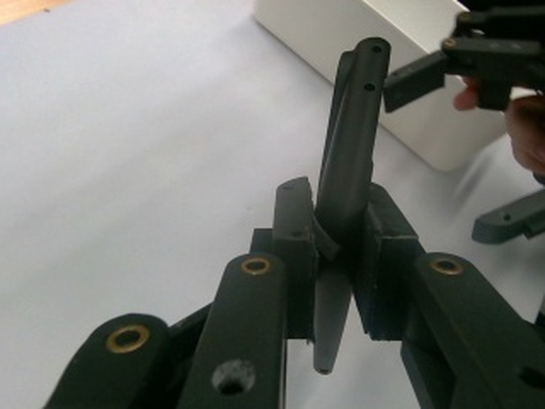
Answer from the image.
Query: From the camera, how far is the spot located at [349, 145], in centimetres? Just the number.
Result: 10
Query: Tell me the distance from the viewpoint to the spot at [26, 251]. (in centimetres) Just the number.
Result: 24
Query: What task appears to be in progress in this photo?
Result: A slender object appears to be handled or passed between two grippers.
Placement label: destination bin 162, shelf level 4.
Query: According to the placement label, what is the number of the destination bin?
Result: The destination bin is number 162.
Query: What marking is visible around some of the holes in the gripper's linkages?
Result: Brass-coloured rings
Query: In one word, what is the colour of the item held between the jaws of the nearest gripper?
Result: Black
